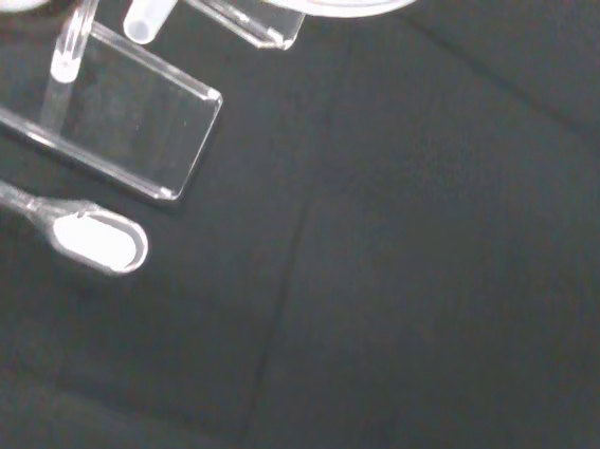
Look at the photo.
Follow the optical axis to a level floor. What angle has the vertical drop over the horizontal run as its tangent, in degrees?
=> Approx. 58°.
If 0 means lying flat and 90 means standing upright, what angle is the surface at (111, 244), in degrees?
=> Approx. 7°.
